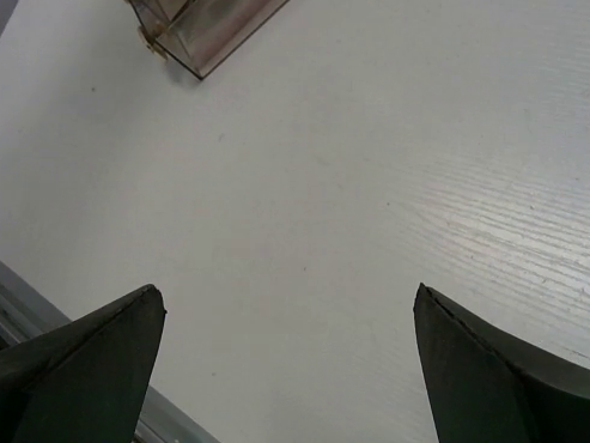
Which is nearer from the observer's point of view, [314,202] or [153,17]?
[314,202]

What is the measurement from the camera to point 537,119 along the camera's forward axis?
279 millimetres

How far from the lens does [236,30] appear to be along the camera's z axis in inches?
16.75

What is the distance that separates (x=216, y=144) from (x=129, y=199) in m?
0.101

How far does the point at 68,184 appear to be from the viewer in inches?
19.03

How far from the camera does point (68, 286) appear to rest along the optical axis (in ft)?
1.442

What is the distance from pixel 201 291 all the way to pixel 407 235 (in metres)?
0.164

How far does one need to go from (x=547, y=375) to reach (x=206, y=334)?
299 millimetres

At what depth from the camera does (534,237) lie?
0.856ft

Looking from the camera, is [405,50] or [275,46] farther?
[275,46]

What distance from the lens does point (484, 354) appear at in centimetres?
9.1

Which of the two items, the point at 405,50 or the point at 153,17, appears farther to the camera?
the point at 153,17

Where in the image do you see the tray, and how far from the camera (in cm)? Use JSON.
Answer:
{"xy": [212, 5], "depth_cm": 44.5}

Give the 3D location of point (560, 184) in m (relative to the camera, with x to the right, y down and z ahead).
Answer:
(0.151, -0.021, 0.262)

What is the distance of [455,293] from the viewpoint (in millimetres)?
272

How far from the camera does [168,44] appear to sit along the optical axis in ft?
1.357

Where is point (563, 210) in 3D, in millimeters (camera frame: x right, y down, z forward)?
(151, -6, 258)

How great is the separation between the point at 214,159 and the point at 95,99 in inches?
7.66
